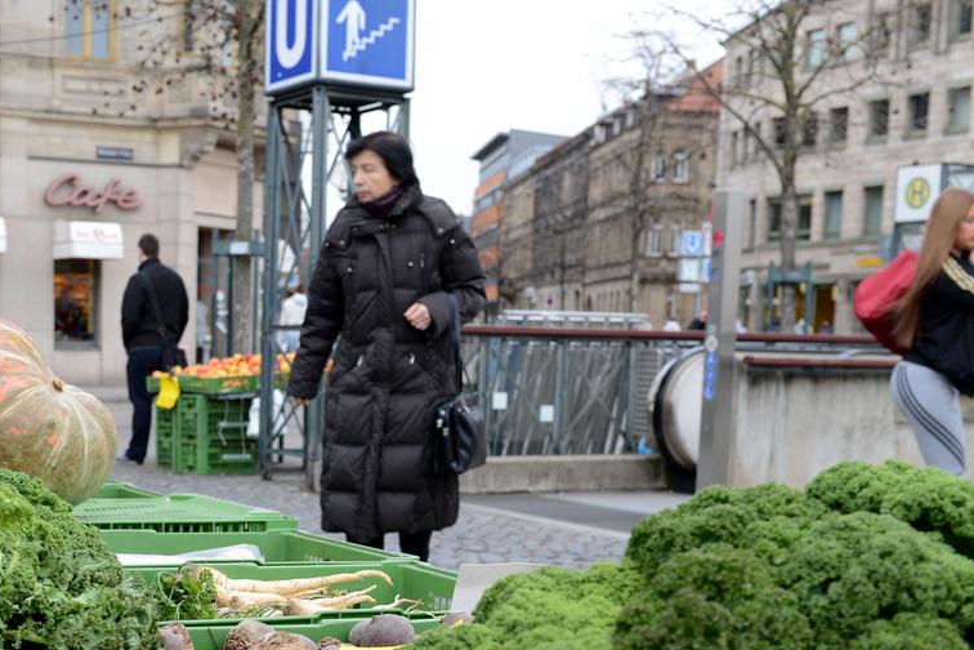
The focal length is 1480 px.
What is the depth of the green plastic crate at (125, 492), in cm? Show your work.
Opposite edges: (79, 506), (163, 495)
True size ≈ 37.3 cm
Size in the image = √((163 - 79)² + (506 - 495)²) = 85 px
Distance from the camera = focal length · true size / size in the image = 1480 · 37.3 / 85 = 649.5 cm
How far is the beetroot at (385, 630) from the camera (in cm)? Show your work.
Opposite edges: (348, 634), (416, 634)
True size ≈ 18.0 cm
Size in the image = 416 - 348 = 68 px
Distance from the camera = focal length · true size / size in the image = 1480 · 18.0 / 68 = 391.8 cm
